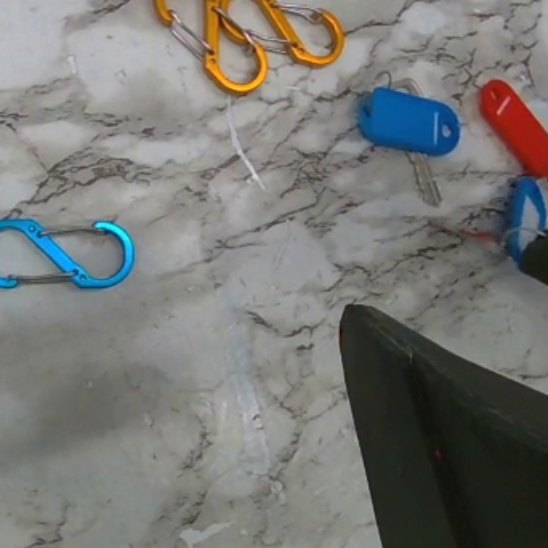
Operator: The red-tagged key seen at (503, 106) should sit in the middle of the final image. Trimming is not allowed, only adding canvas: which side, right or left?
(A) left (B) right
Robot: B
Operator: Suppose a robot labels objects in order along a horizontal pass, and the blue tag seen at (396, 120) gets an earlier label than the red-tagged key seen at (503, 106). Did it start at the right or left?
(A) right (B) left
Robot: B
